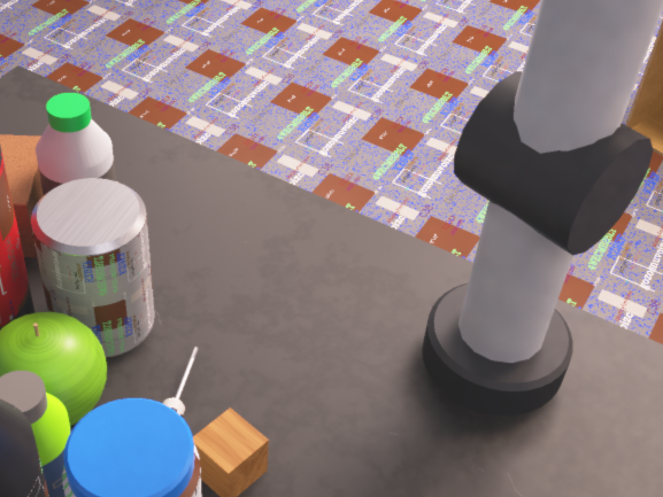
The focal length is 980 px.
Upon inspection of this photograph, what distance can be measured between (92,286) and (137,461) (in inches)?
7.42

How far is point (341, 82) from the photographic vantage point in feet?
6.956

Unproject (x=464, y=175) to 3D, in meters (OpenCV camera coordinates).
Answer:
(0.079, -0.044, 0.590)

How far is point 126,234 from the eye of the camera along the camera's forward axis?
0.624m

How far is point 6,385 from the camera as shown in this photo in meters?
0.543

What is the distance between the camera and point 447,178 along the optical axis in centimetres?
191.3

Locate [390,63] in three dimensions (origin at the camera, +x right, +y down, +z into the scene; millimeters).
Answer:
(129, -409, 2184)

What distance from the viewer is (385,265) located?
2.547 ft

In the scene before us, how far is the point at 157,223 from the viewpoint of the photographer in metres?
0.792

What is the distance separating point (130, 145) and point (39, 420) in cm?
36.7

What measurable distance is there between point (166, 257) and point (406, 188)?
45.54 inches

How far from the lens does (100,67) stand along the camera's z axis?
6.880ft

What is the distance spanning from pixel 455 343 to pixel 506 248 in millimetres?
101

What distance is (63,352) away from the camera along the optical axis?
60.4 cm
